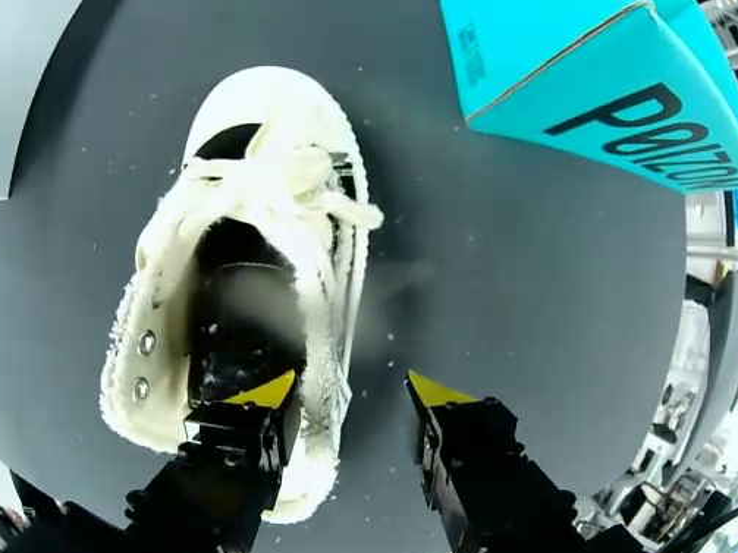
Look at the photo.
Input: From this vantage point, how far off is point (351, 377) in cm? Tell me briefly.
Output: The camera is 18.9 centimetres from point (351, 377).
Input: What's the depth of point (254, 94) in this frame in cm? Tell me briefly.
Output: Depth: 11.2 centimetres.
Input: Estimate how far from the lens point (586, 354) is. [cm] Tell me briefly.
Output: It's 22.7 centimetres away.
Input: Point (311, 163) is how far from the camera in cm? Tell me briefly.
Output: Roughly 9.9 centimetres.
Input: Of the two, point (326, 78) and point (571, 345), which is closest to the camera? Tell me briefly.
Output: It's point (326, 78).
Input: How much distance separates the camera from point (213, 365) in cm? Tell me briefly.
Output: The camera is 10.6 centimetres from point (213, 365).
